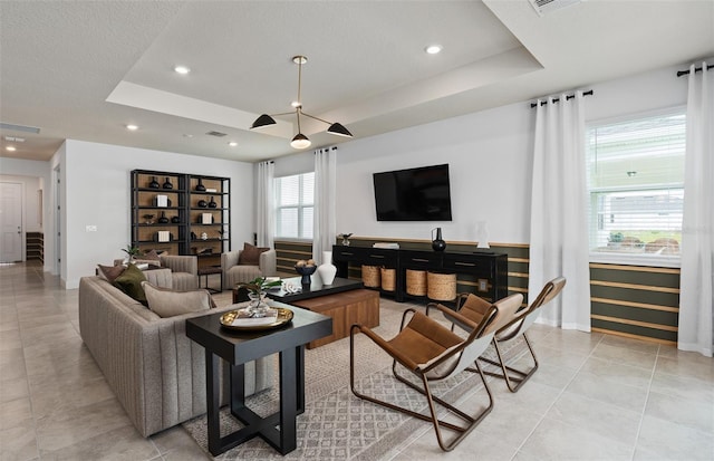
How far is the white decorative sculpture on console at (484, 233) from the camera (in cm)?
473.4
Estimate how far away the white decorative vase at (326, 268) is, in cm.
417.6
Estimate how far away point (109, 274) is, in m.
3.405
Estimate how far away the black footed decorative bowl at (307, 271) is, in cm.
408.6
